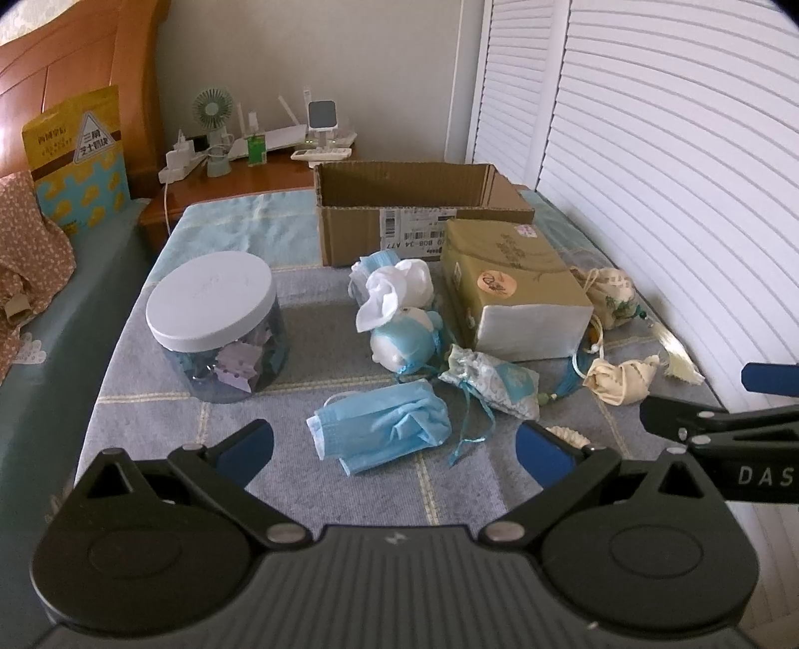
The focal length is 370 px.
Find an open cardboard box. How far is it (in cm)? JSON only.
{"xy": [415, 210], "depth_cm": 33.7}
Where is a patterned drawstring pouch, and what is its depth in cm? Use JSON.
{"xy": [492, 384], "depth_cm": 24.4}
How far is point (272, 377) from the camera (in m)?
0.27
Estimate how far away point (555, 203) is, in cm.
56.3
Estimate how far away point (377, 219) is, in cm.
33.7
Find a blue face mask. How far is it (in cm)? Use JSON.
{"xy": [385, 432], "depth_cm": 21.6}
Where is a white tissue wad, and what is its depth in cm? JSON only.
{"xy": [394, 289], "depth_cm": 24.7}
